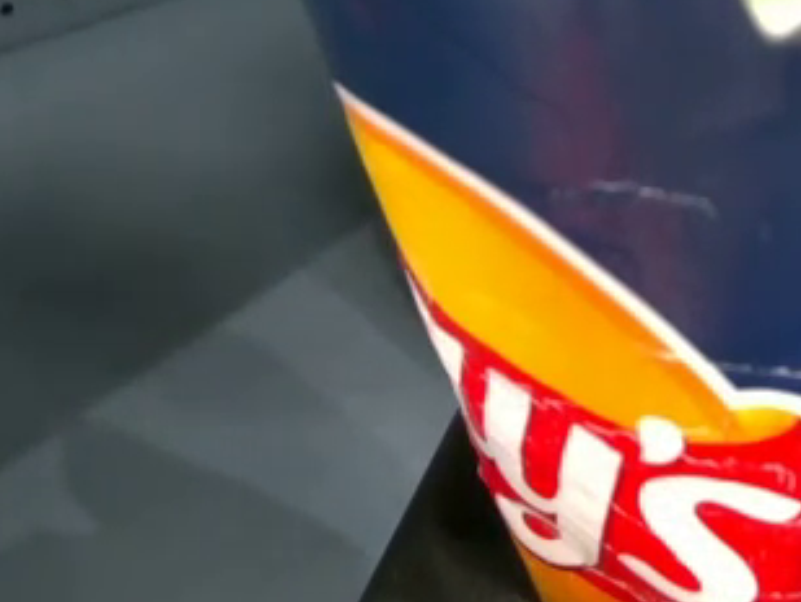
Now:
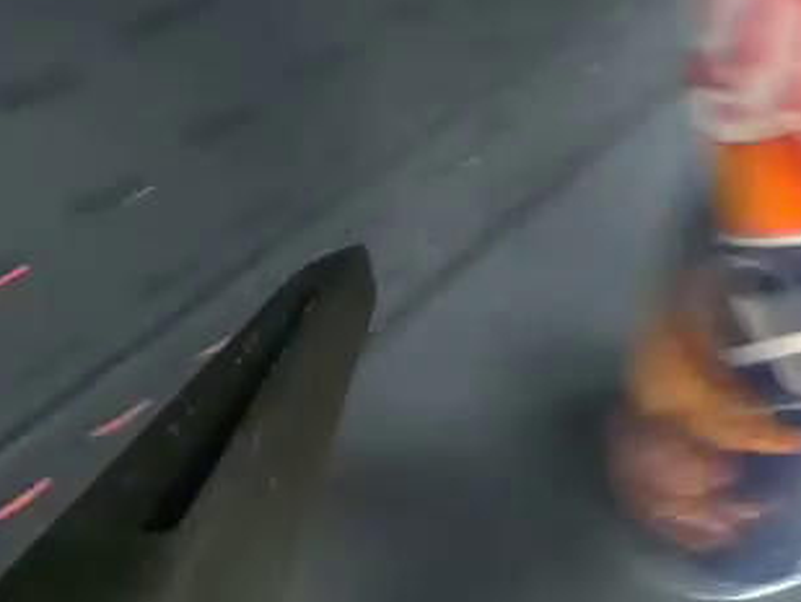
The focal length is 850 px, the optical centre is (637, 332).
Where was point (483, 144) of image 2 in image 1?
out of view
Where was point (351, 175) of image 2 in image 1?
out of view
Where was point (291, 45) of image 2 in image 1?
out of view
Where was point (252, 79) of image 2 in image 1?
out of view
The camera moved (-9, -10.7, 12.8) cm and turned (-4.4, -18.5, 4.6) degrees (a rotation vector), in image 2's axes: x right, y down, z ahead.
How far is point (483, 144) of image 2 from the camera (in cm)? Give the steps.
In image 1: out of view, so can't triangulate
Depth by eye ≈ 23.3 cm
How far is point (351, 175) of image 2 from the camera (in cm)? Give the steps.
In image 1: out of view, so can't triangulate
Depth by eye ≈ 19.7 cm
